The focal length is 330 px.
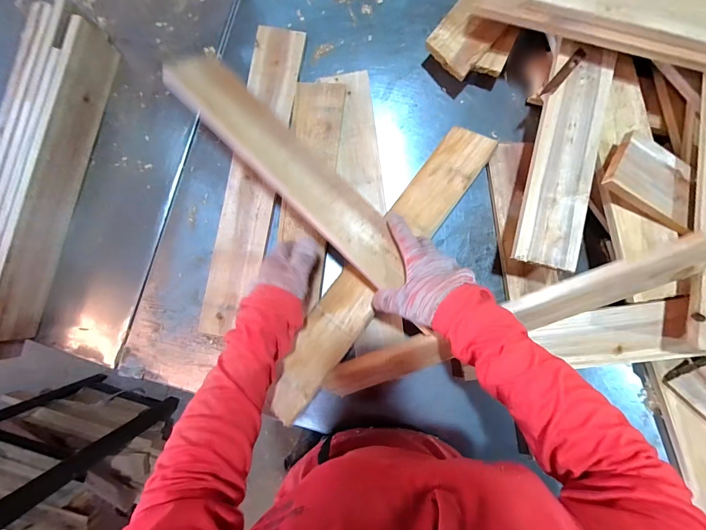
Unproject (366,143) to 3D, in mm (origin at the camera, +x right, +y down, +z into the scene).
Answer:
(22, -194, 531)

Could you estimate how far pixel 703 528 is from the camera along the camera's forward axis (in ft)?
0.759

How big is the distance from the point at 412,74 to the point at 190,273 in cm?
49.0

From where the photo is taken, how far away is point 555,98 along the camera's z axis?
1.484ft

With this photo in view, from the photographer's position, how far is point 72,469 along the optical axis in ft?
2.627

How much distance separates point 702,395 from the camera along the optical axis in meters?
0.473

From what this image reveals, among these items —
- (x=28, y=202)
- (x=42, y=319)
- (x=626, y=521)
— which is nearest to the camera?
(x=626, y=521)

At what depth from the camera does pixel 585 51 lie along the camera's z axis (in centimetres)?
45.6

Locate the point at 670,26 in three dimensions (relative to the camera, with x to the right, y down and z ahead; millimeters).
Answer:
(380, -285, 397)

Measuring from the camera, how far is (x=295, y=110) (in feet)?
1.711

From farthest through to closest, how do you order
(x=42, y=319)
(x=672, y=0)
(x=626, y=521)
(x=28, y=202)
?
(x=42, y=319), (x=28, y=202), (x=672, y=0), (x=626, y=521)

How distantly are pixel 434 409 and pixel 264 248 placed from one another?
0.380 m

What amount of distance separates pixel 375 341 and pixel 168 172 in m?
0.435

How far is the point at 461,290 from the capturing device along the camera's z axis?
1.215ft

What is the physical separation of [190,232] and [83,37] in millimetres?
315

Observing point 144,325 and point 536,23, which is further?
point 144,325

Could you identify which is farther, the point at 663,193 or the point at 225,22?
the point at 225,22

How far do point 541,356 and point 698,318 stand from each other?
0.239 m

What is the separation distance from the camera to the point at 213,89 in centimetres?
41.6

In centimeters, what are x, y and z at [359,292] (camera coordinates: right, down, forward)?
(0.9, 3.9, 46.9)

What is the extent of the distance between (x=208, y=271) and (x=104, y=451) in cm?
76.8

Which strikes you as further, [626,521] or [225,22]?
[225,22]

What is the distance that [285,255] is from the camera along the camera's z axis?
446mm
